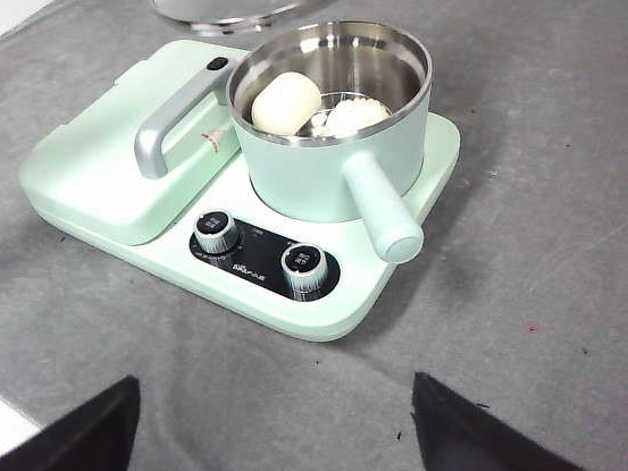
the small steamer width estimate ... 144 mm
true distance the smooth cream bun seen at [286, 103] to the ridged white bun seen at [357, 115] ... 60 mm
